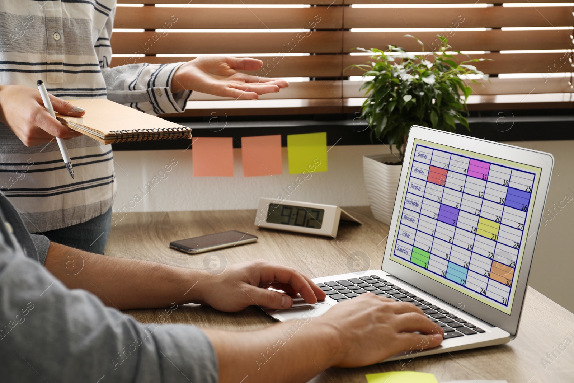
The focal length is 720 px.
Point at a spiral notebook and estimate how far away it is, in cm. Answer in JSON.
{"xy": [121, 123], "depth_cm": 94.4}
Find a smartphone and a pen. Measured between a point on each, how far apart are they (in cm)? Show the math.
Smartphone: pixel (213, 242), depth ~ 129.3 cm
Pen: pixel (53, 115), depth ~ 96.5 cm
Offset across the image ~ 26.2 cm
Depth offset = 129.3 - 96.5 = 32.8 cm
Total distance = sqrt(offset across the image**2 + depth offset**2) = sqrt(26.2**2 + 32.8**2) = 42.0 cm
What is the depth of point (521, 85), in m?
1.686
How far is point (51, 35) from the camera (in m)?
1.131
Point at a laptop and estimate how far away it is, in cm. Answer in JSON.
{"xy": [454, 241], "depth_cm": 96.3}
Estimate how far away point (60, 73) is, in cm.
115.2
